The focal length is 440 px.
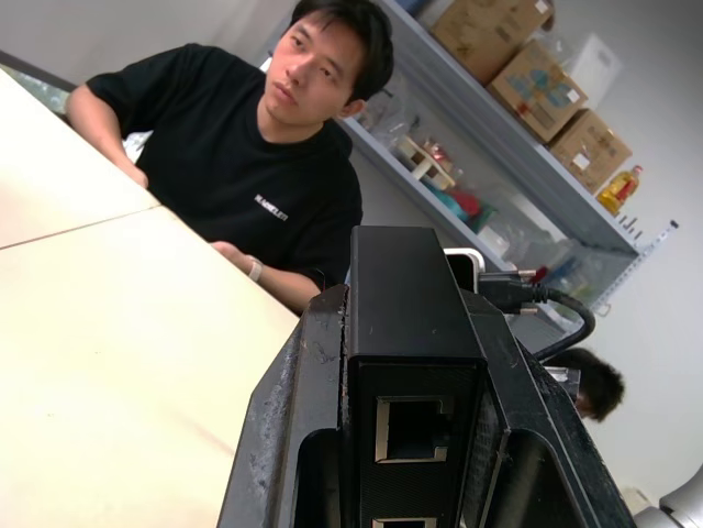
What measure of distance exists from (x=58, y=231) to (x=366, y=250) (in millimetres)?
416

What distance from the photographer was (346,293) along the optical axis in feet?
0.281

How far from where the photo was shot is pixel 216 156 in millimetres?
866

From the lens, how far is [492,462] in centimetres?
6.1

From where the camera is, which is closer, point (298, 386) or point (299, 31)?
point (298, 386)

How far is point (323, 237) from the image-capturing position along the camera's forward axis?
93.4 cm

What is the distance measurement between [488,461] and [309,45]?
806 mm

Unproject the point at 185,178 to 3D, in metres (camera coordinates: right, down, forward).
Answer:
(-0.330, -0.173, 0.862)

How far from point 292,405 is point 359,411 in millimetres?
10

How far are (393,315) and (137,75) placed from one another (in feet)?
3.079

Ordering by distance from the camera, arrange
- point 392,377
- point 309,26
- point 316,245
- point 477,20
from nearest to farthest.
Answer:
point 392,377, point 309,26, point 316,245, point 477,20

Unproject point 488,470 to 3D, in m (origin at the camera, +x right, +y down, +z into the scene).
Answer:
(0.020, 0.029, 0.062)

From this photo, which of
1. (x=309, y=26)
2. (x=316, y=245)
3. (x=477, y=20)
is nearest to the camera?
(x=309, y=26)

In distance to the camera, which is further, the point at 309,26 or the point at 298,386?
the point at 309,26

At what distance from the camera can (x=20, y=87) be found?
63.2cm

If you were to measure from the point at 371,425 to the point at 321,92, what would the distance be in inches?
31.57

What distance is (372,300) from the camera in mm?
72

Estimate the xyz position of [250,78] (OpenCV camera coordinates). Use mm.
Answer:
(-203, -381, 881)

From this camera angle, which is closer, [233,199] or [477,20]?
[233,199]

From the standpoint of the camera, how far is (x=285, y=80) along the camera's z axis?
2.540 feet

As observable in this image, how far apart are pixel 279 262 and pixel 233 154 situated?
0.781ft

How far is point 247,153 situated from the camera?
874mm

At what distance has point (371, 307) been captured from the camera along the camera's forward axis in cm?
7.1
